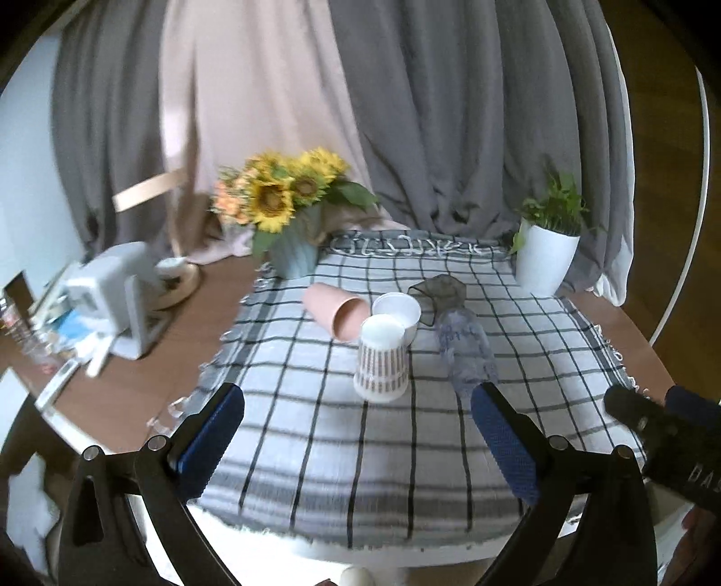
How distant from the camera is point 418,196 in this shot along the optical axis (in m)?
0.597

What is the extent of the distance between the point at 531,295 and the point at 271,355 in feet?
1.717

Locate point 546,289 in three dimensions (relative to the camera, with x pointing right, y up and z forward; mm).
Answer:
(404, 36, 492)

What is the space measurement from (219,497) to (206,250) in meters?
0.670

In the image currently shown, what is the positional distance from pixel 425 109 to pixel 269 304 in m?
0.516

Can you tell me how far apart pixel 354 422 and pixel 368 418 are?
0.058ft

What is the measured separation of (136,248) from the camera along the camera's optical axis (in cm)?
37.1

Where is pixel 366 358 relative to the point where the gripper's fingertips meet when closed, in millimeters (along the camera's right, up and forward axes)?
(10, -24, 177)

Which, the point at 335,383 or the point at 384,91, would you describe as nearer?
the point at 335,383

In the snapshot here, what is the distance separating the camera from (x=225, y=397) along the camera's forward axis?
9.0cm

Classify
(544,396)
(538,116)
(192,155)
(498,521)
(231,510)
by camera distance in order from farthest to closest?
(192,155), (538,116), (544,396), (231,510), (498,521)

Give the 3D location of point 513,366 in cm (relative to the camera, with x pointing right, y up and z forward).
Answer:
(23.2, -9.0, 35.9)

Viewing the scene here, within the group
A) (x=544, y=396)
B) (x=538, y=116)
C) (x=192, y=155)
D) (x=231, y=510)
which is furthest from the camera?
(x=192, y=155)

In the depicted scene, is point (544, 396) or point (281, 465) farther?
point (544, 396)

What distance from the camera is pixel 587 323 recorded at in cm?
40.8

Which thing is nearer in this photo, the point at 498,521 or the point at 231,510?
the point at 498,521

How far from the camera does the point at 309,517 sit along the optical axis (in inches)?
8.35

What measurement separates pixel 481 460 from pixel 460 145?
1.958ft

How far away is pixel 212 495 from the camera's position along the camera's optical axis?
0.719ft

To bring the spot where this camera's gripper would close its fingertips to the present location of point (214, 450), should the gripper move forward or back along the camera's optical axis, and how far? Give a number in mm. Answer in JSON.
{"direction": "back", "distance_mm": 55}

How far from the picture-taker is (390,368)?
0.305 metres

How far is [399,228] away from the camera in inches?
26.75

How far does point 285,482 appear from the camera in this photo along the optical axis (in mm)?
243

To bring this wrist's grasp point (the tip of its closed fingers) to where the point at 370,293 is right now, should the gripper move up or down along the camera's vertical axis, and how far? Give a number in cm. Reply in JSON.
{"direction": "up", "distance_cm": 5.9}

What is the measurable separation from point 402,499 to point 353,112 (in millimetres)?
721

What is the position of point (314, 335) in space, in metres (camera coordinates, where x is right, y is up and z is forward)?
(-0.067, -0.047, 0.432)

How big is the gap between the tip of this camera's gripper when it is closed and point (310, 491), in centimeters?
19.3
